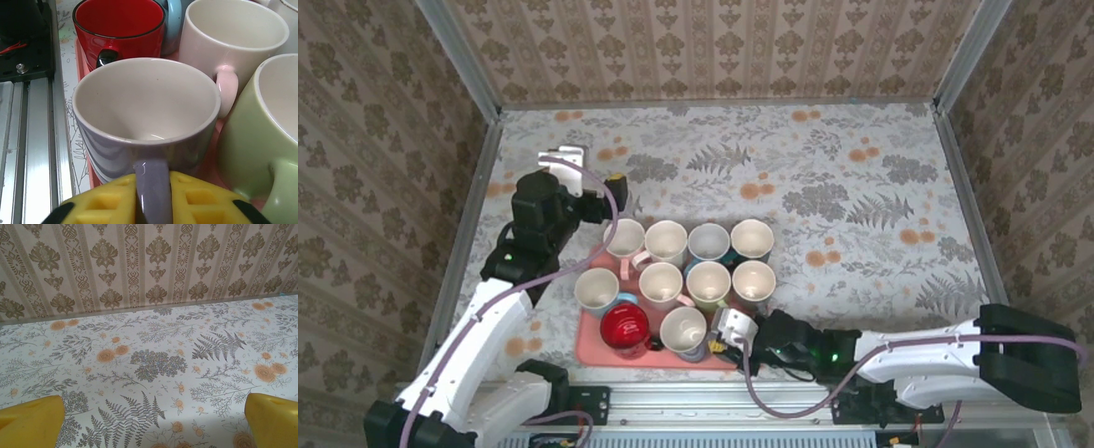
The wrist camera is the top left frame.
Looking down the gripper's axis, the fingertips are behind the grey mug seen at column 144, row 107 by 0.074 meters.
